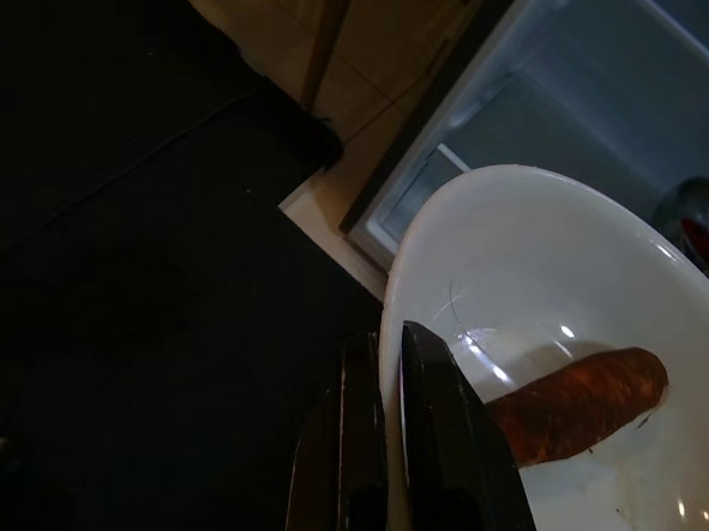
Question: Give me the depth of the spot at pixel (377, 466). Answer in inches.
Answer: approx. 3 inches

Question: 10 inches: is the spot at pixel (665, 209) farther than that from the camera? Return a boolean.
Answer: true

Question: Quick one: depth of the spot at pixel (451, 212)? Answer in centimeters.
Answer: approx. 13 centimeters

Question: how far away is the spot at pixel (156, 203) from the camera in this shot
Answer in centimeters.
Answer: approx. 76 centimeters

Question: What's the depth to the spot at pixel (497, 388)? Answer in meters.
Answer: approx. 0.16 meters

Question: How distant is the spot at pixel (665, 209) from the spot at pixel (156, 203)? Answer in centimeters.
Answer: approx. 73 centimeters

